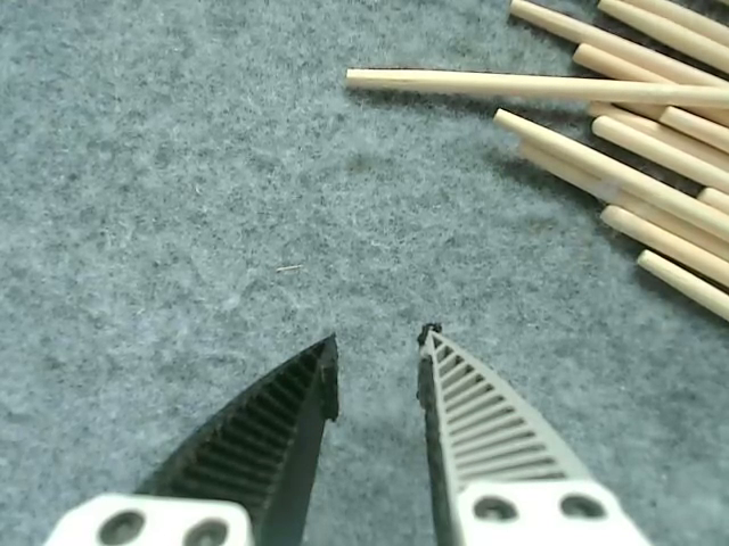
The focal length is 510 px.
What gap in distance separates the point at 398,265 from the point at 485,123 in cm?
4.9

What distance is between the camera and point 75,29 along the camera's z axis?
16.3 cm

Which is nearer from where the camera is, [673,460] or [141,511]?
[141,511]

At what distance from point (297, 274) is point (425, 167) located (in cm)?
4.8

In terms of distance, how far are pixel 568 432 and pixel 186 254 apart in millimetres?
116

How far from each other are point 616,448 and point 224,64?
156 millimetres

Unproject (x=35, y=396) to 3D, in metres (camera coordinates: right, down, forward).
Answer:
(-0.092, 0.035, 0.145)

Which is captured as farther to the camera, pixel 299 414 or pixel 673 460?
pixel 673 460

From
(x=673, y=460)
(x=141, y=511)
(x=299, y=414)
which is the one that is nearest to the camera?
(x=141, y=511)

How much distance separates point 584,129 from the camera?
149 millimetres

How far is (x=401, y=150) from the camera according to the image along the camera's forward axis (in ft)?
0.493

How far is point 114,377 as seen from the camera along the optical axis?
144 mm

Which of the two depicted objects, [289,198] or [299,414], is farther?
[289,198]

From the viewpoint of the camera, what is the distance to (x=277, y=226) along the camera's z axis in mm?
149

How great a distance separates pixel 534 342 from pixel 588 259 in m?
0.028

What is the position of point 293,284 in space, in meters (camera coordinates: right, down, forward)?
(-0.020, 0.003, 0.145)

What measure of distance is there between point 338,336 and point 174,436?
5.2 cm

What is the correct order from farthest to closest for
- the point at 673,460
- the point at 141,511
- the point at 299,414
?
the point at 673,460 > the point at 299,414 > the point at 141,511

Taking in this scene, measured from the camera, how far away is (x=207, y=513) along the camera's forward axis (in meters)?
0.072

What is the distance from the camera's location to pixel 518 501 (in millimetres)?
66

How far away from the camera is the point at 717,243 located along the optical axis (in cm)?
13.7

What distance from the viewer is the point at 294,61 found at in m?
0.157

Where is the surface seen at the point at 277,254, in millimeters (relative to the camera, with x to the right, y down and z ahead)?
(-25, -5, 147)
